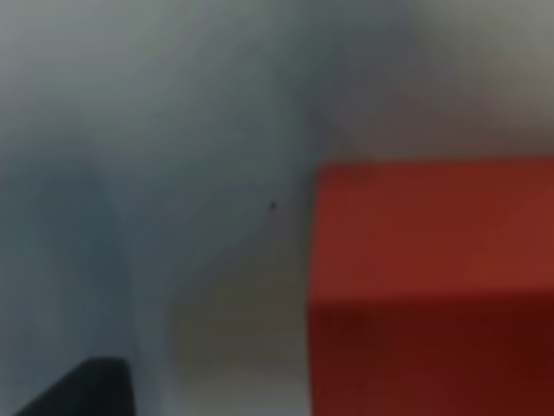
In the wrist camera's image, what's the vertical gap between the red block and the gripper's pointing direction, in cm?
up by 3.1 cm
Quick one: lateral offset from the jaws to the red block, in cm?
right by 0.7 cm
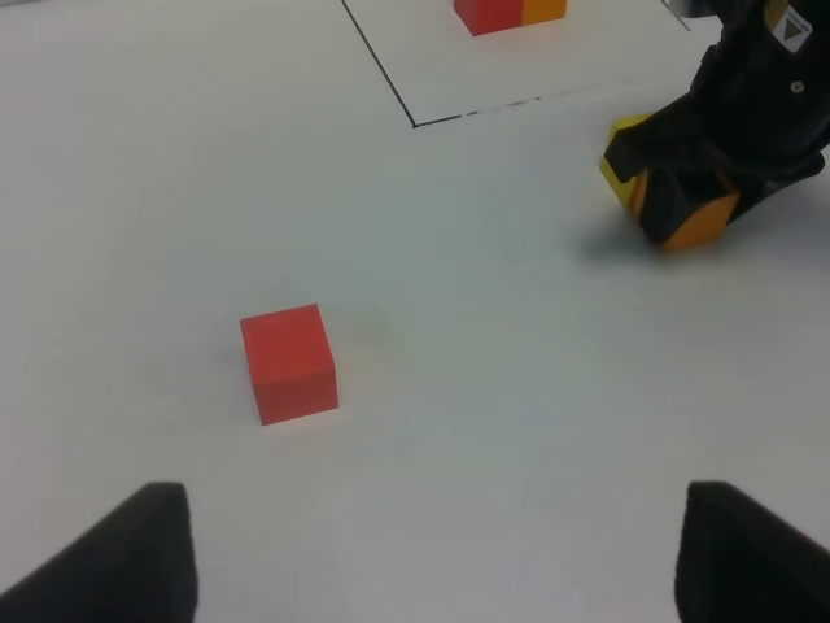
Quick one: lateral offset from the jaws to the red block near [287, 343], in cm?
left by 6.8 cm
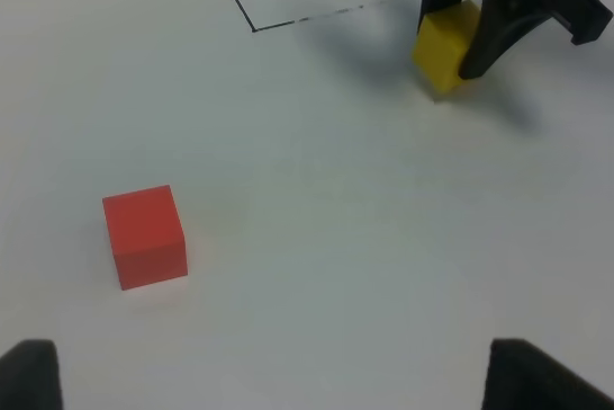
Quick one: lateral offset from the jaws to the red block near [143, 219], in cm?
left by 6.8 cm
